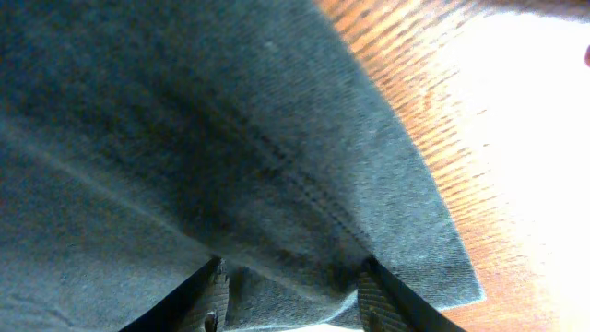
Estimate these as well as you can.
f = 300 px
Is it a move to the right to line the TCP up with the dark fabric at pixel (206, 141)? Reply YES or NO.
NO
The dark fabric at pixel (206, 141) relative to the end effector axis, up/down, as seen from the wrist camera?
50 mm up
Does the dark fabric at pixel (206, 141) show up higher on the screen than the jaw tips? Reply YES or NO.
YES
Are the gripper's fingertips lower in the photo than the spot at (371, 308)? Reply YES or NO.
NO
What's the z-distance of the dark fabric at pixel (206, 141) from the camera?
62 mm
